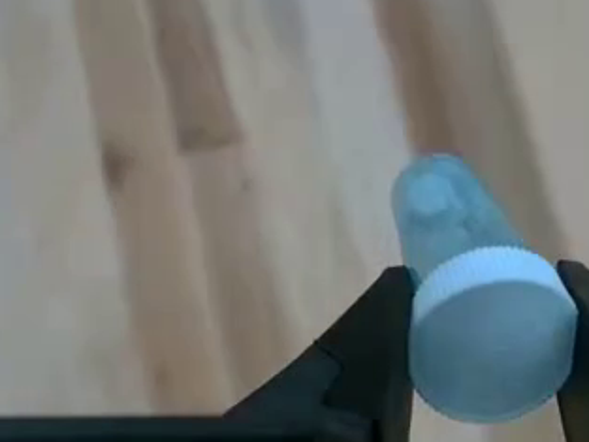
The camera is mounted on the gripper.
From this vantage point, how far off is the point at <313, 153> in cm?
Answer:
36 centimetres
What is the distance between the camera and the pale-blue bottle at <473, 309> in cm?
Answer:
8 centimetres
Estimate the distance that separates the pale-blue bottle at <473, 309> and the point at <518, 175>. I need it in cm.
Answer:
28 centimetres
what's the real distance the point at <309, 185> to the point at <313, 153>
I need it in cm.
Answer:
2 centimetres
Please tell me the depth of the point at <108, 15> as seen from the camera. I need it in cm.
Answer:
38 centimetres
